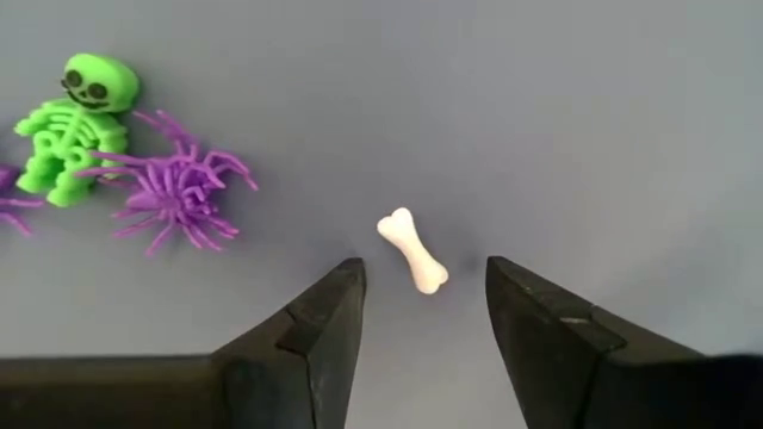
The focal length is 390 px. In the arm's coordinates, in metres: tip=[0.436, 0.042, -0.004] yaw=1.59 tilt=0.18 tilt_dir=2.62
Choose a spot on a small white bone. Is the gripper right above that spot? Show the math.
Small white bone: pixel (413, 249)
Spot straight below the gripper: (420, 280)
Gap right in the picture: about -0.003 m
Gap up in the picture: about 0.010 m
Picture right, in the arm's axes = (cos(yaw), sin(yaw)) = (cos(1.59), sin(1.59)) = (-0.019, 1.000)
Picture up, in the arm's axes = (-sin(yaw), cos(yaw)) = (-1.000, -0.019)
Move = gap right * picture right + gap up * picture up = -0.003 * (-0.019, 1.000) + 0.010 * (-1.000, -0.019) = (-0.010, -0.003) m
New position = tip + move = (0.436, 0.042) + (-0.010, -0.003) = (0.426, 0.039) m
Length of the move = sqrt((-0.010)^2 + (-0.003)^2) = 0.010 m
Lined up (within 0.02 m)? 0.010 < 0.02, so yes
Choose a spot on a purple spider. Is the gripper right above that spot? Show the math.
Purple spider: pixel (177, 190)
Spot straight below the gripper: (420, 280)
Gap right in the picture: about -0.058 m
Gap up in the picture: about 0.027 m
Picture right, in the arm's axes = (cos(yaw), sin(yaw)) = (cos(1.59), sin(1.59)) = (-0.019, 1.000)
Picture up, in the arm's axes = (-sin(yaw), cos(yaw)) = (-1.000, -0.019)
Move = gap right * picture right + gap up * picture up = -0.058 * (-0.019, 1.000) + 0.027 * (-1.000, -0.019) = (-0.026, -0.059) m
New position = tip + move = (0.436, 0.042) + (-0.026, -0.059) = (0.410, -0.017) m
Length of the move = sqrt((-0.026)^2 + (-0.059)^2) = 0.064 m
Lined up (within 0.02 m)? 0.064 >= 0.02, so no
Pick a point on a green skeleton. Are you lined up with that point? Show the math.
Green skeleton: pixel (66, 125)
Spot straight below the gripper: (420, 280)
Gap right in the picture: about -0.078 m
Gap up in the picture: about 0.042 m
Picture right, in the arm's axes = (cos(yaw), sin(yaw)) = (cos(1.59), sin(1.59)) = (-0.019, 1.000)
Picture up, in the arm's axes = (-sin(yaw), cos(yaw)) = (-1.000, -0.019)
Move = gap right * picture right + gap up * picture up = -0.078 * (-0.019, 1.000) + 0.042 * (-1.000, -0.019) = (-0.041, -0.079) m
New position = tip + move = (0.436, 0.042) + (-0.041, -0.079) = (0.395, -0.037) m
Length of the move = sqrt((-0.041)^2 + (-0.079)^2) = 0.089 m
Lined up (within 0.02 m)? 0.089 >= 0.02, so no
